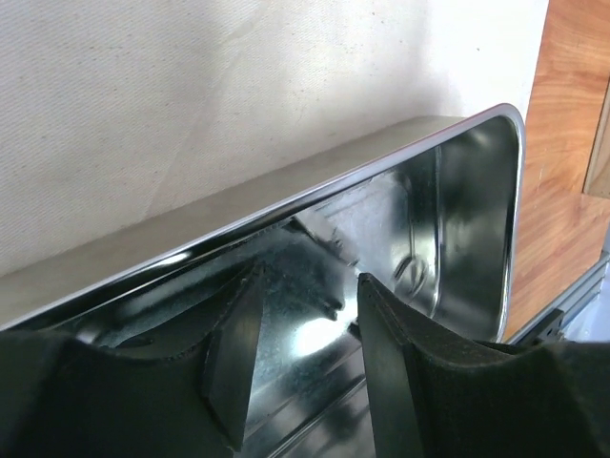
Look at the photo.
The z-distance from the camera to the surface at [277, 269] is sixteen centimetres.
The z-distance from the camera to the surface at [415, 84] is eighteen centimetres.
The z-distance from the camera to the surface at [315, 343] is nineteen centimetres.
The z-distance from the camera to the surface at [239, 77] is thirteen centimetres.
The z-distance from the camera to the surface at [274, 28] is thirteen centimetres.
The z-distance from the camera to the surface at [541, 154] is thirty-one centimetres.
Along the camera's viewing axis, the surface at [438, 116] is nineteen centimetres out.
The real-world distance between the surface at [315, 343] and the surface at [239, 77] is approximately thirteen centimetres.
